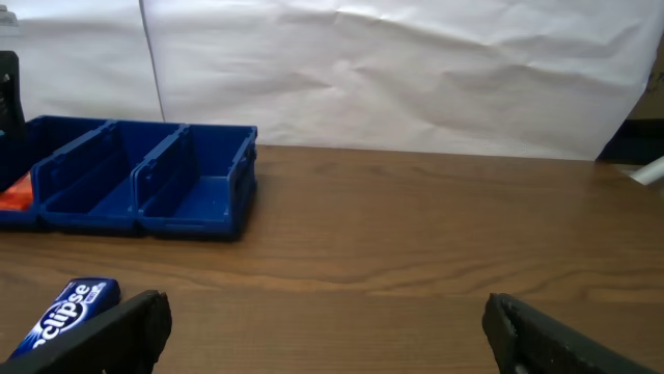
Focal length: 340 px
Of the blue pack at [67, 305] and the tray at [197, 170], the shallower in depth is the blue pack.
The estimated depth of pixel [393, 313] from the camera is 0.304 m.
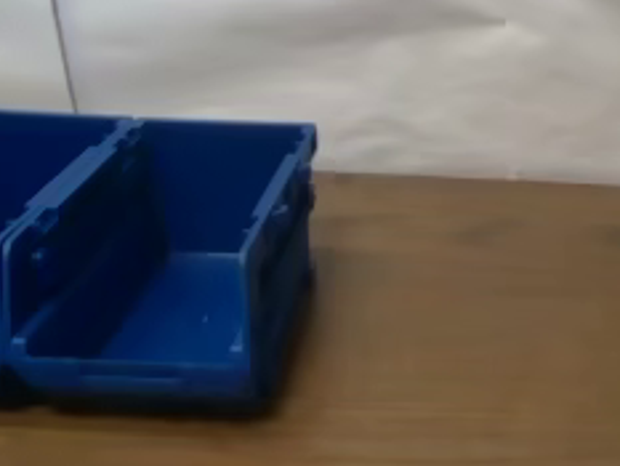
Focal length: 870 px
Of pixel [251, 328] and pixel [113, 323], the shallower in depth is pixel [251, 328].
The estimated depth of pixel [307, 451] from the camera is 0.366 m.
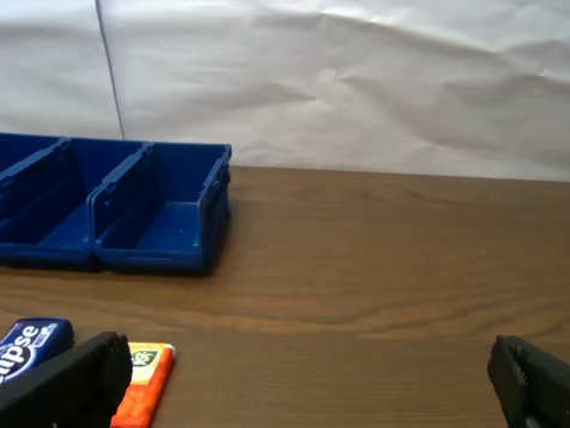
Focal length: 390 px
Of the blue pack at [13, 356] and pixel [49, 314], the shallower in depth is the blue pack at [13, 356].
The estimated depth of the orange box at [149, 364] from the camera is 0.277 m.
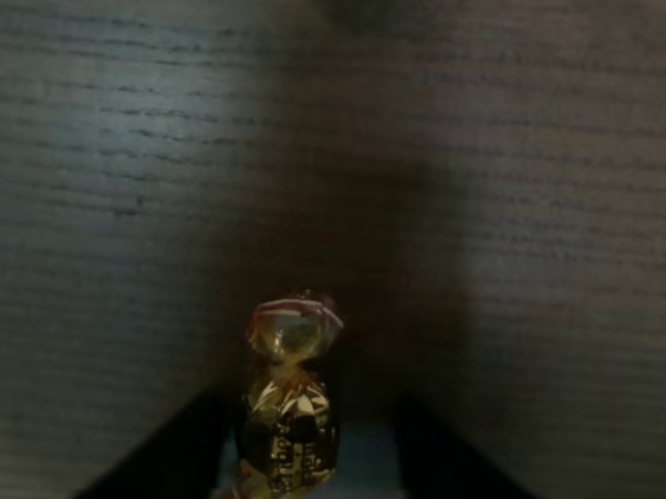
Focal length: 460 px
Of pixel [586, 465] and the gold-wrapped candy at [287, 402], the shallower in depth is the gold-wrapped candy at [287, 402].
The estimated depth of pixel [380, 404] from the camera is 0.096 m.
